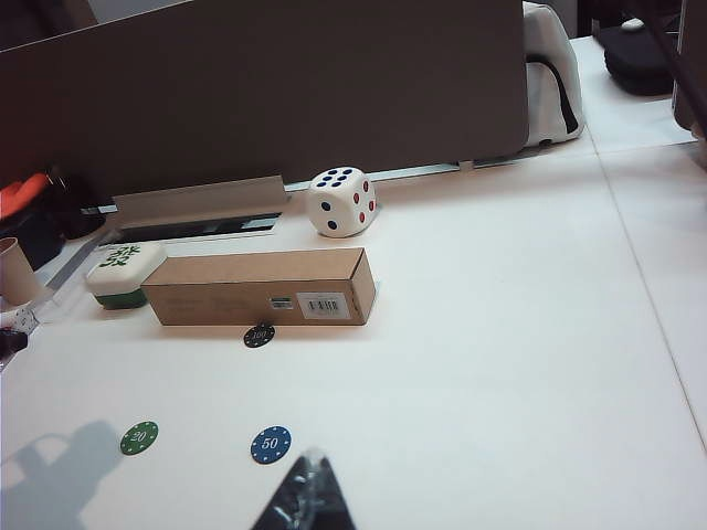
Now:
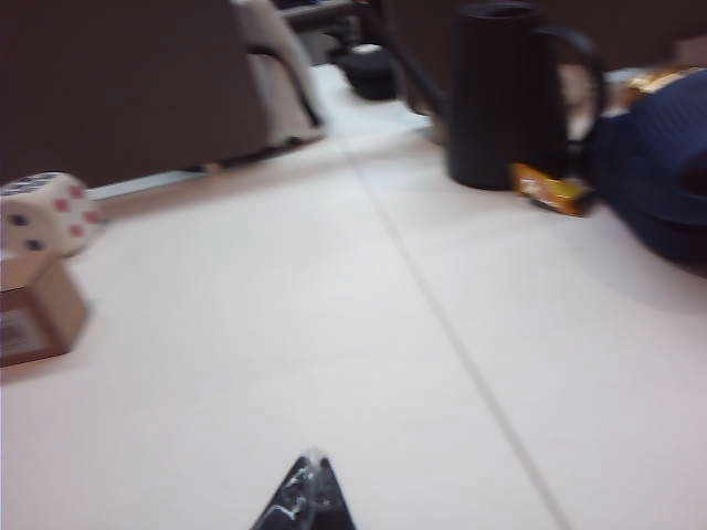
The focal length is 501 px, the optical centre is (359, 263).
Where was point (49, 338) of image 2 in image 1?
[355, 314]
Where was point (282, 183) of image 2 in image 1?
[530, 191]
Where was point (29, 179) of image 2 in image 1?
[333, 172]
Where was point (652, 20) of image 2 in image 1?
out of view
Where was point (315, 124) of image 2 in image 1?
[571, 129]
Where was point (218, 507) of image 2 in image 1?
[480, 478]
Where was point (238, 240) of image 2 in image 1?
[489, 248]
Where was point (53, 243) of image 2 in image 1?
[347, 225]
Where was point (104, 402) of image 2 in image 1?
[394, 372]
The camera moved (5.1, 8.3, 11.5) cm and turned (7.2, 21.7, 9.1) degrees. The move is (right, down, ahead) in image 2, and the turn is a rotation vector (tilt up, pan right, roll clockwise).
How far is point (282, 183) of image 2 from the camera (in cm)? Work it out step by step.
In image 1: (530, 191)
Lens distortion: small
With the camera's turn undone = (530, 191) rotated by (-7.2, -21.7, -9.1) degrees = (326, 247)
Shift in y = 247 - 183 = 64 px
Pixels from centre = 247 - 263 = -16 px
Depth = (focal length · move down - pixels from centre · move ahead) / shift = (501 · 8.3 - (-16) · 11.5) / 64 = (4158.3 - (-184)) / 64 = 4342.3 / 64 = 67.8 cm
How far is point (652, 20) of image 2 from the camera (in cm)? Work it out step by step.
In image 1: out of view, so can't triangulate
Depth ≈ 75.2 cm
